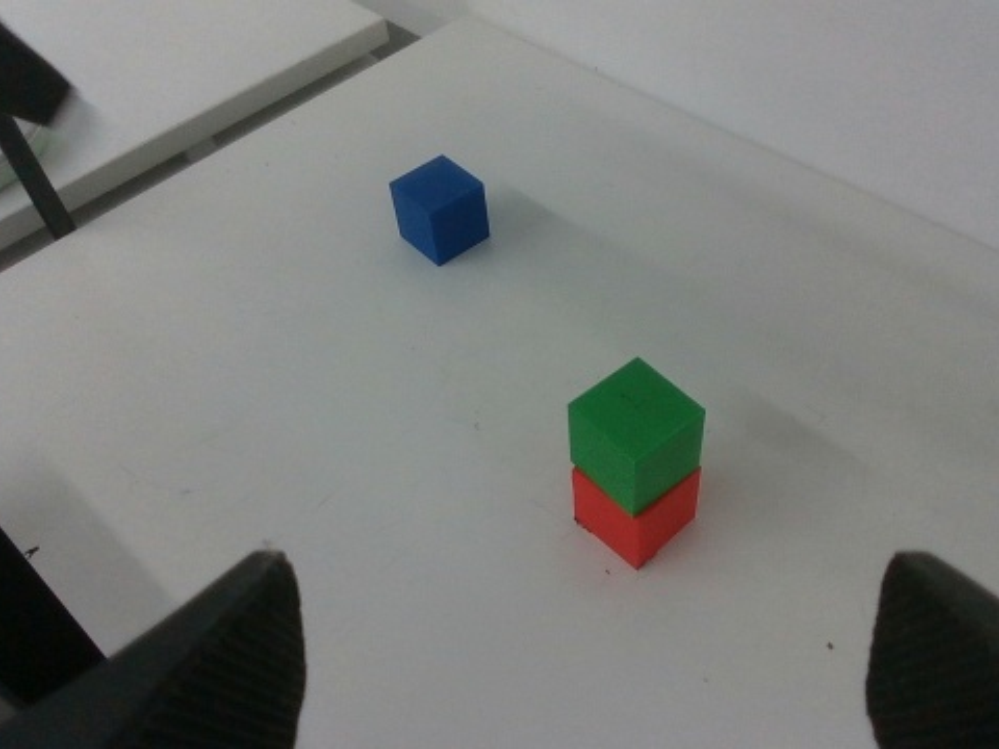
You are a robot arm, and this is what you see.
Hey, is the green cube within 63 cm of your fingertips right now? Answer yes or no.
yes
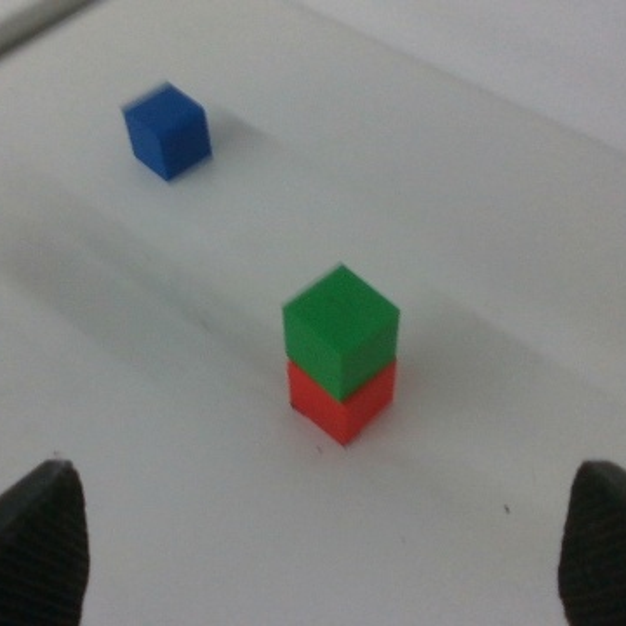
Hey, is the green cube within 10 cm of your fingertips right now? Answer yes or no.
no
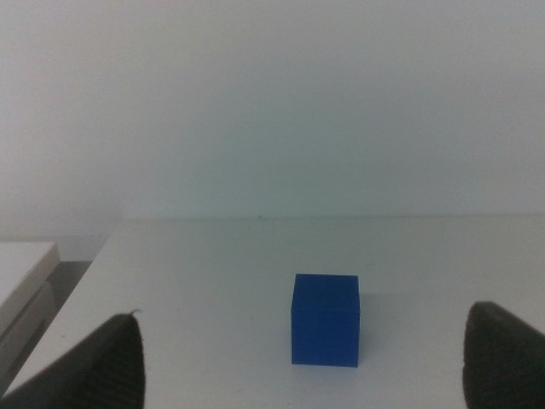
Hey, is the blue cube within 46 cm of your fingertips right now? Answer yes or no.
yes
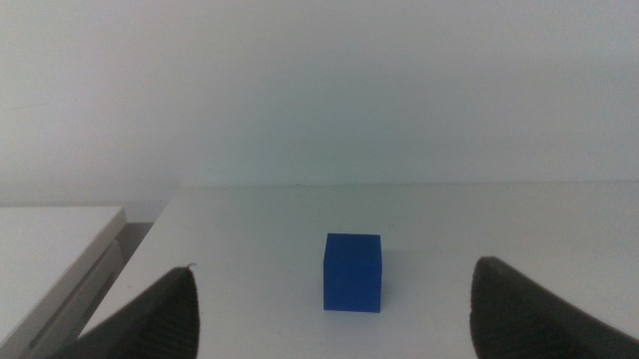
Hey, is the blue cube within 20 cm of your fingertips right now? Answer yes or no.
no
